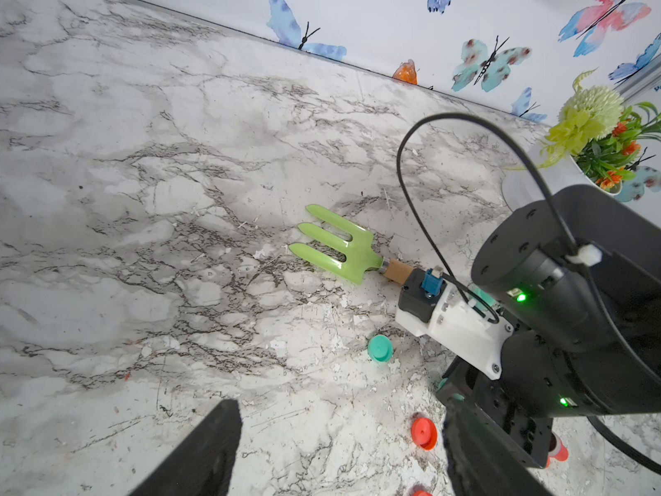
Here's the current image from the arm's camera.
Which lies at the greater depth: the spot at [274, 124] or the spot at [428, 148]? Answer in a sentence. The spot at [428, 148] is the farther one.
Which lies at the greater depth: the spot at [369, 246] or the spot at [484, 254]? Answer in a sentence. The spot at [369, 246] is the farther one.
Which lies at the greater depth: the spot at [474, 351] or the spot at [251, 77]? Answer in a sentence. The spot at [251, 77] is the farther one.
Camera distance of the spot at [173, 135] in cm? Answer in a sentence. That's 30.5 cm.
